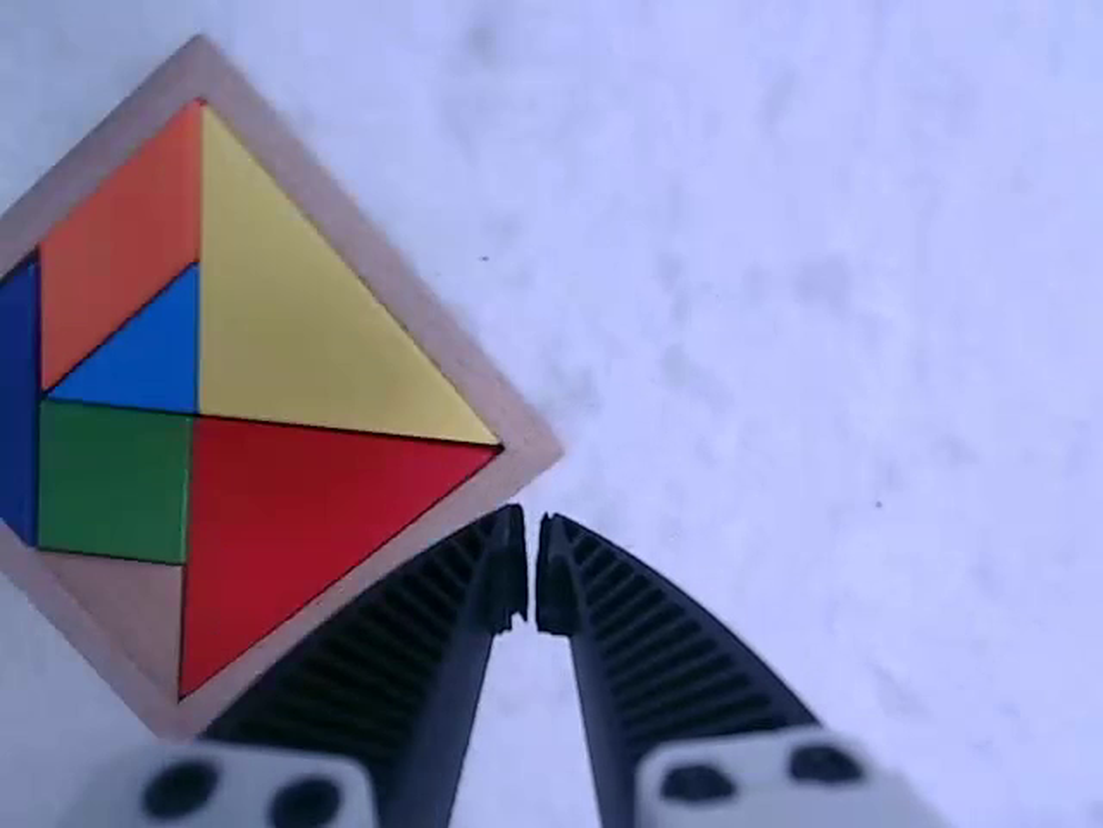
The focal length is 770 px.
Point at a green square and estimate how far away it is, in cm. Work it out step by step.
Position in the image: (112, 482)
Opposite edges: (40, 478), (186, 486)
Apparent size = sqrt((186 - 40)^2 + (486 - 478)^2) = 146 px
Actual size ≈ 3.3 cm
Distance = focal length * actual size / apparent size = 770 * 3.3 / 146 = 17.4 cm
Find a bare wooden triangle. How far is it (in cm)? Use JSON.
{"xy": [105, 606], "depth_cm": 18.0}
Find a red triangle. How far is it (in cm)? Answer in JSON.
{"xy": [283, 516], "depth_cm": 17.7}
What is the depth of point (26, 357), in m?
0.17
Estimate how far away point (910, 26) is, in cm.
16.6
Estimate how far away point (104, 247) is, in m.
0.17
